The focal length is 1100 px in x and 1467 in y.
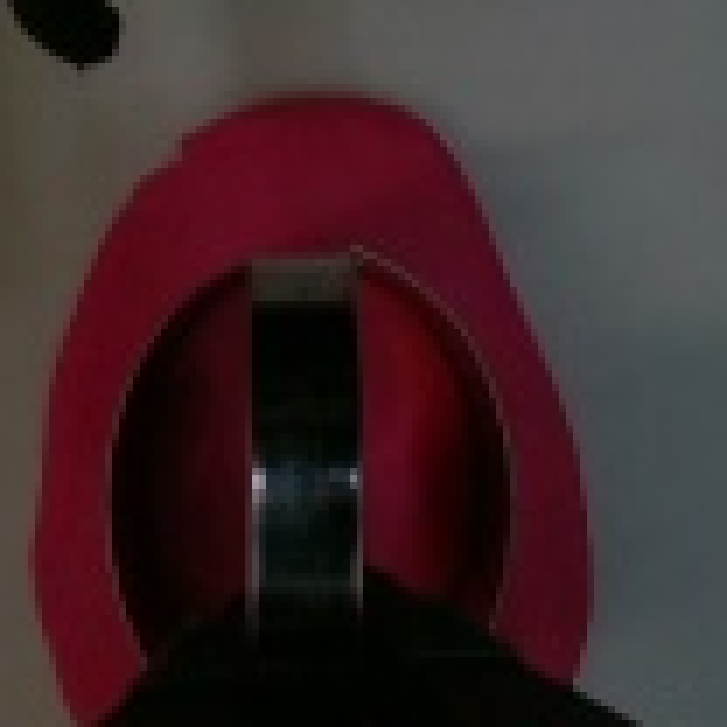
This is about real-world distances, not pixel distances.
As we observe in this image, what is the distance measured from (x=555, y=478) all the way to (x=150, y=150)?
0.073 m

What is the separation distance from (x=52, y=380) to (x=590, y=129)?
0.088 metres

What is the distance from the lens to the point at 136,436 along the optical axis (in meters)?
0.167

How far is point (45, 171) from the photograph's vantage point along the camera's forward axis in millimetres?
171

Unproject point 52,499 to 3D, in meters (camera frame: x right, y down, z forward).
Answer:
(-0.049, 0.016, 0.168)

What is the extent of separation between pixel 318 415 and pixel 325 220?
0.066 metres

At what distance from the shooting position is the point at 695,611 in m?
0.176

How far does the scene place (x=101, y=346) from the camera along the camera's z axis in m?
0.168

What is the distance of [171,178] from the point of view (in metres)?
0.169

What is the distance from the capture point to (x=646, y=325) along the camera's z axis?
175 millimetres

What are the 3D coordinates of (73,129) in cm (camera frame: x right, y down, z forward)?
(-4.6, -2.7, 17.2)

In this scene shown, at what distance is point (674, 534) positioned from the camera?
176mm

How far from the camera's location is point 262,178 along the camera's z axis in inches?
6.60

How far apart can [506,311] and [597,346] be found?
16 millimetres
